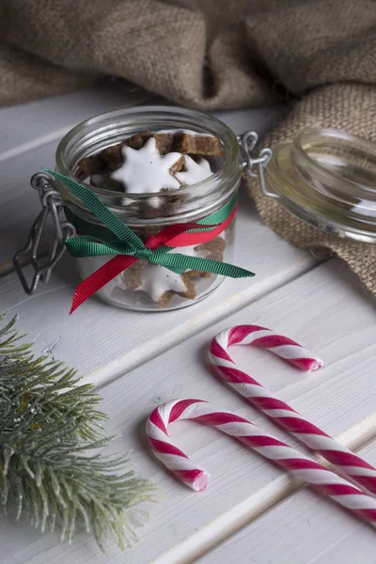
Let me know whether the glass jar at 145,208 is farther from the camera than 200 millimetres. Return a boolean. True
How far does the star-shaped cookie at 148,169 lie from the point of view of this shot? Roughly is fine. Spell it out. Five hundred forty millimetres.
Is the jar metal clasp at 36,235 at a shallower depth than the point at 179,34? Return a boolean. True
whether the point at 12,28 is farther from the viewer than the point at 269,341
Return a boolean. True
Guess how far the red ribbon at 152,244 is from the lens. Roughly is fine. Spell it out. Five hundred thirty-eight millimetres.
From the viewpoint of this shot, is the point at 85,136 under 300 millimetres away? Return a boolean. False
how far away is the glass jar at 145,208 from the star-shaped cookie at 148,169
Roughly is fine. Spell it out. Twenty-four millimetres.
